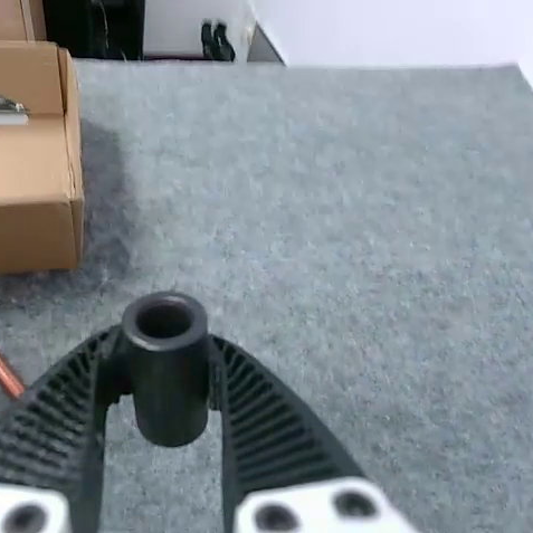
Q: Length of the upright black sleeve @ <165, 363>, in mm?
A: 42 millimeters
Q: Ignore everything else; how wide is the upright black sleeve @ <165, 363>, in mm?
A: 19 millimeters
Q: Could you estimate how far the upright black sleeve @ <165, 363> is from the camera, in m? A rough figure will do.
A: 0.11 meters
